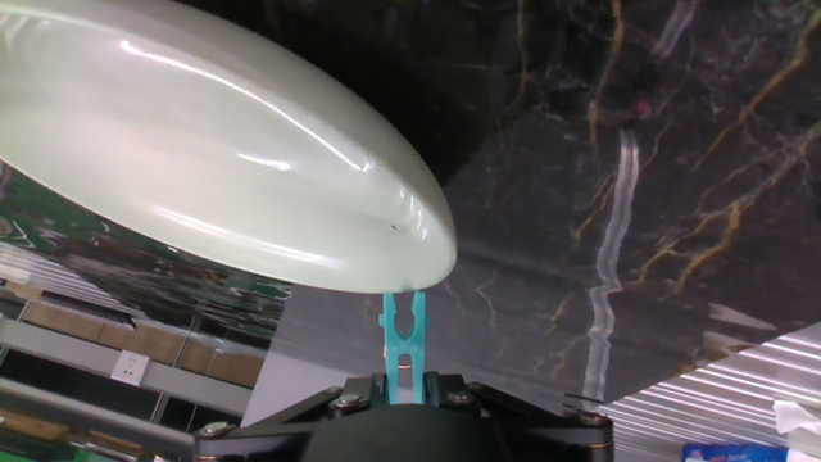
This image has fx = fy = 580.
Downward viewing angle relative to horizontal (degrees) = 21
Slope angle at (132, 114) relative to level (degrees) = 3
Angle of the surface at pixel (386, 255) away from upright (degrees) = 36
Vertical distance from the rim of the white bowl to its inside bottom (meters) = 0.029
